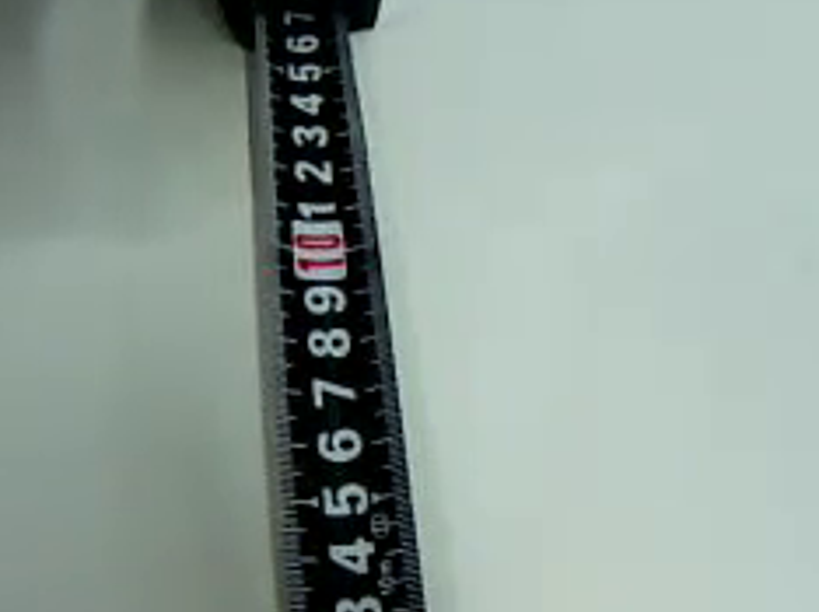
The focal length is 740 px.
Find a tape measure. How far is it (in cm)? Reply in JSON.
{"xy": [348, 540], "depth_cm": 12.2}
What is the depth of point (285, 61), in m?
0.158
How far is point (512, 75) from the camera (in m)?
0.172
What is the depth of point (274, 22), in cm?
16.4
